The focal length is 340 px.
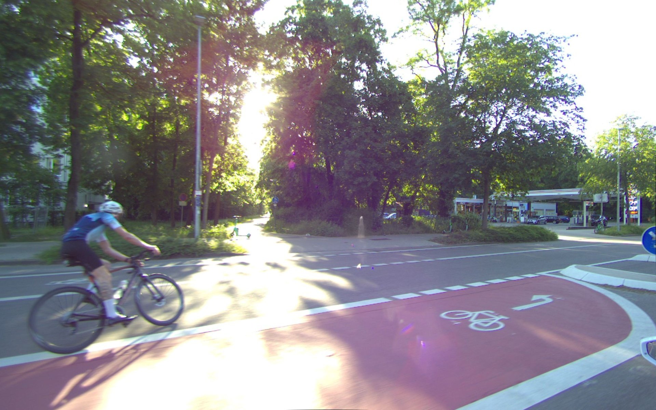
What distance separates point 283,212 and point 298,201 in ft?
13.1

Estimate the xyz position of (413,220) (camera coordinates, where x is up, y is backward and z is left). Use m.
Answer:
(-1.01, -26.21, -6.46)

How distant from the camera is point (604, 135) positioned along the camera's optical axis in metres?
29.7

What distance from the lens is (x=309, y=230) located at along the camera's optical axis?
74.0 feet

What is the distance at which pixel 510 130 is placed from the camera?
1626 cm

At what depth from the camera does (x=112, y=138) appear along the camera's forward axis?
26010 mm

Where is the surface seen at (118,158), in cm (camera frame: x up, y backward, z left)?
(415, -2957, 1863)

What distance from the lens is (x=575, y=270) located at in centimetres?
773

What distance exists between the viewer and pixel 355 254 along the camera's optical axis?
12033mm

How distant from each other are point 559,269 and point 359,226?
13781 mm

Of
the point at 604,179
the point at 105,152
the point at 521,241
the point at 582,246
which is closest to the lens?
the point at 582,246

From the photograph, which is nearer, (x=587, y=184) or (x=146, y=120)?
(x=146, y=120)

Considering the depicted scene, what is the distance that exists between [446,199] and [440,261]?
19506 millimetres

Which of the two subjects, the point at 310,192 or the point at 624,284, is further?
the point at 310,192

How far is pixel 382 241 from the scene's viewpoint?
17133 millimetres

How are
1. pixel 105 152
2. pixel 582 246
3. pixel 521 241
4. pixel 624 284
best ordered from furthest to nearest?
pixel 105 152 → pixel 521 241 → pixel 582 246 → pixel 624 284

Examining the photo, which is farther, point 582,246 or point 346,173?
point 346,173

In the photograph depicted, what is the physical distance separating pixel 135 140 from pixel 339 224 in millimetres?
17694

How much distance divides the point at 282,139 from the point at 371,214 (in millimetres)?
18547

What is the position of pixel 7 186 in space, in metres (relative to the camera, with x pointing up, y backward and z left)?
(1.68, -28.12, 27.02)

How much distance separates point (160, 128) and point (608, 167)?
3820cm

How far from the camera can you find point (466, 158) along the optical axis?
669 inches

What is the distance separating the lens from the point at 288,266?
9121 millimetres
